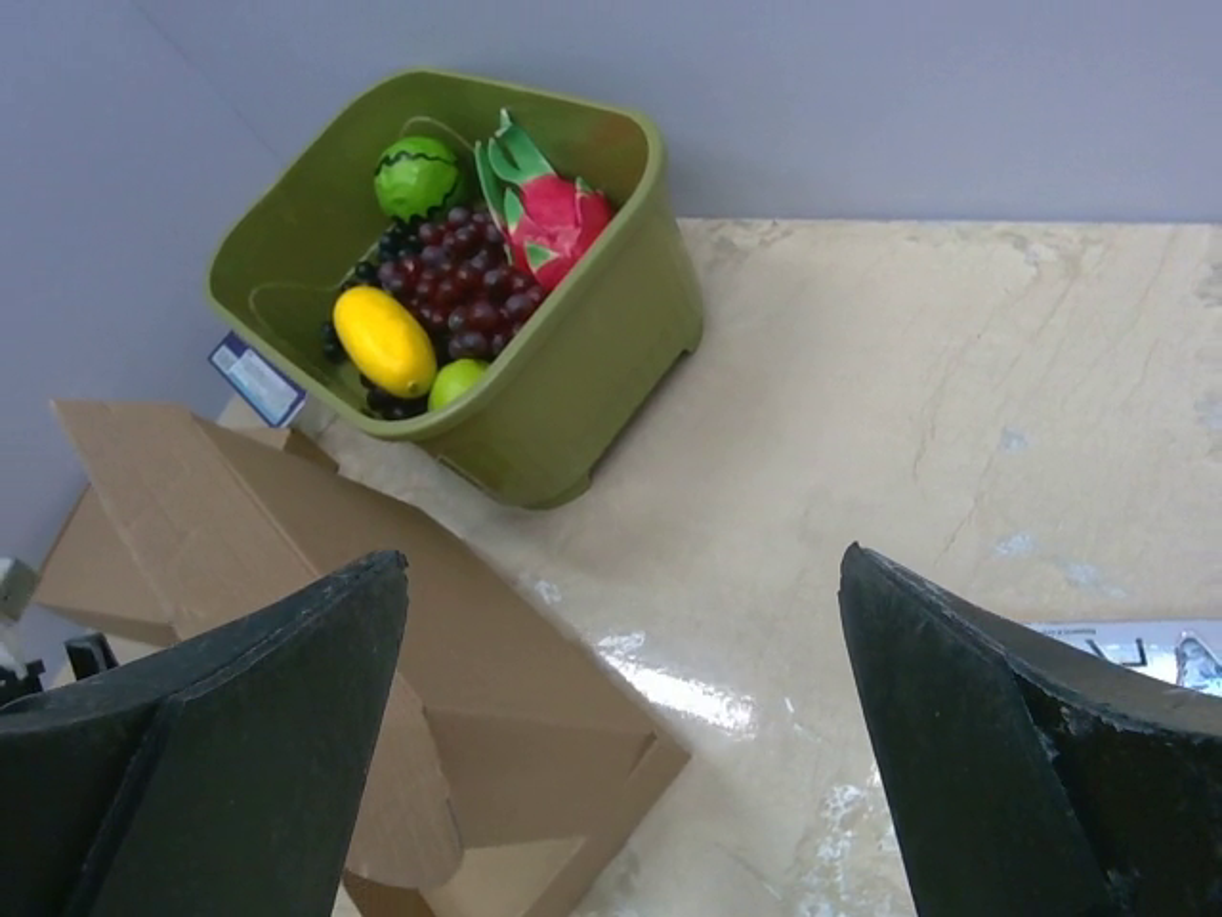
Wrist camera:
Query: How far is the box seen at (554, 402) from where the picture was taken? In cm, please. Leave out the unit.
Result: 48.2
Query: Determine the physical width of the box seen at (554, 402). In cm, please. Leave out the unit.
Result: 27.5
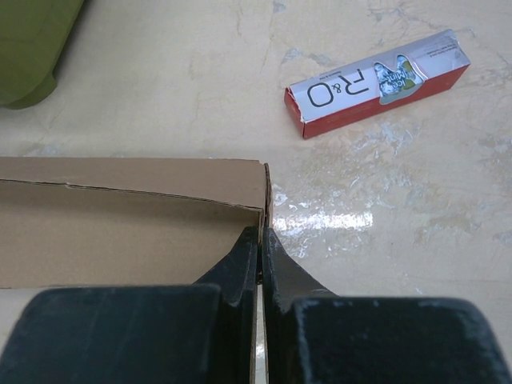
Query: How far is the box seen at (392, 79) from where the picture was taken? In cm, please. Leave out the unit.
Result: 32.1
